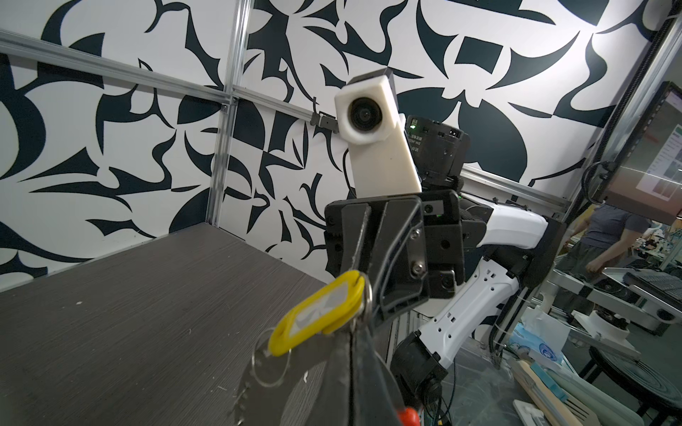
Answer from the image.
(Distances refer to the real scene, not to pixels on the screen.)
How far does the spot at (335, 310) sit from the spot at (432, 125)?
18.7 centimeters
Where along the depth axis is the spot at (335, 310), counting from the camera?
9.0 centimeters
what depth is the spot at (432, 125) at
22.2 centimeters
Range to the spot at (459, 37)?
60.7 centimeters
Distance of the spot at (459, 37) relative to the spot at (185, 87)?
72.7 centimeters
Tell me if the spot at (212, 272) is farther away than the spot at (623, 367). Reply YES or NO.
NO
